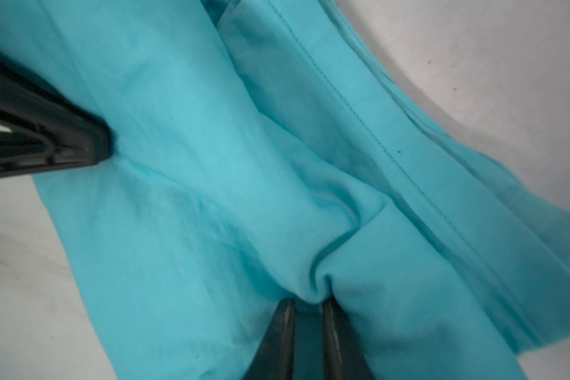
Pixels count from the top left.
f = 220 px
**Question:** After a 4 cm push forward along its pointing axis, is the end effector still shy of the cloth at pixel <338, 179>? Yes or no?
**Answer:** no

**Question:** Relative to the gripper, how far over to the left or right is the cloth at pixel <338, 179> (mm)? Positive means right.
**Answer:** 11

